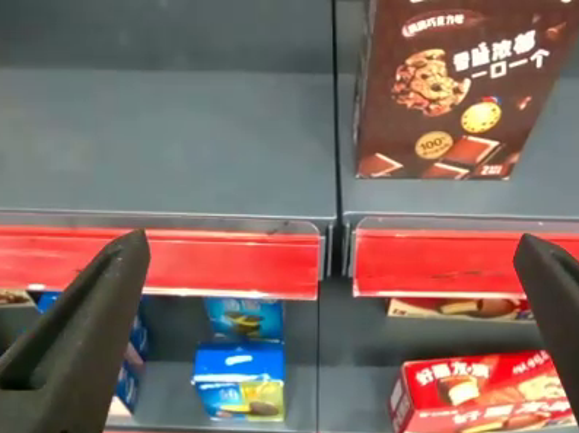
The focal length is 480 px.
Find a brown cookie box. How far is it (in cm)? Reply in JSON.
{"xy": [471, 88], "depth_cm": 21.7}
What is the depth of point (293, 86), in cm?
31.8
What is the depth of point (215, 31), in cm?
35.8
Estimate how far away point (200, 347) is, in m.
0.500
